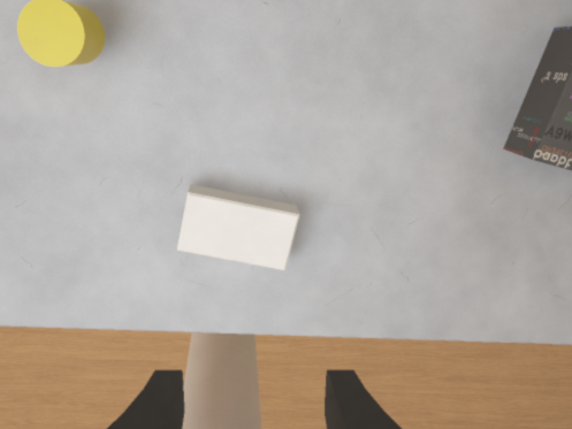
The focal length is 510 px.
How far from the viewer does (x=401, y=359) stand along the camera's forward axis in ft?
4.501

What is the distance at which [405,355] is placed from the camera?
1370mm

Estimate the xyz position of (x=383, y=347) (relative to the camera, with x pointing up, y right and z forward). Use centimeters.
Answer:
(-35.1, 25.6, 135.6)

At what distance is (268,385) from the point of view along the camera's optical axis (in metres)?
1.360

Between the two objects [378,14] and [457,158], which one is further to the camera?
[457,158]

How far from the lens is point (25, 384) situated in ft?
4.237

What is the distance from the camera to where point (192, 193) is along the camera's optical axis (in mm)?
272

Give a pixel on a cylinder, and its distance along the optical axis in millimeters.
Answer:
[60,32], 224 millimeters

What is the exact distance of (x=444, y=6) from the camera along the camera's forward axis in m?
0.274

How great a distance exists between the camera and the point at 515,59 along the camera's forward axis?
0.287m

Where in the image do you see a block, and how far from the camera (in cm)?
[237, 227], 28.0 cm

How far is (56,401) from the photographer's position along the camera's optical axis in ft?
4.317

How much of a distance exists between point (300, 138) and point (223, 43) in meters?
0.066

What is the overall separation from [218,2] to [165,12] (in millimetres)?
28

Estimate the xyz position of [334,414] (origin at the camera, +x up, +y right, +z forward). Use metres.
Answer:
(-0.039, 0.009, 0.100)

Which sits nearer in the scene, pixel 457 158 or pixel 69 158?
pixel 69 158

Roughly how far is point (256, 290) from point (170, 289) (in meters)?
0.052

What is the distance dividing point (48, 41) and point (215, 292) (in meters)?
0.167
